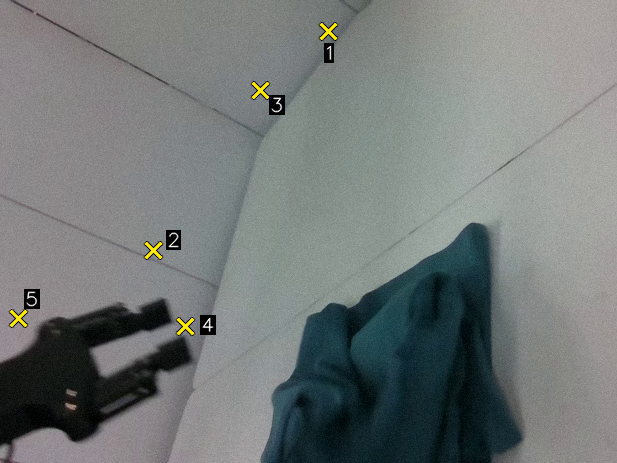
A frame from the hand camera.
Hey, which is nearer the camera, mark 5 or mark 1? Mark 5, it seems.
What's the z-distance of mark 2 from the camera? It's 107.5 centimeters away.
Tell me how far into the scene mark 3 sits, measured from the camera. Approximately 120.6 centimeters.
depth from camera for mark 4 The camera is 105.8 centimeters from mark 4.
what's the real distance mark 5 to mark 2 It's about 24.9 centimeters.
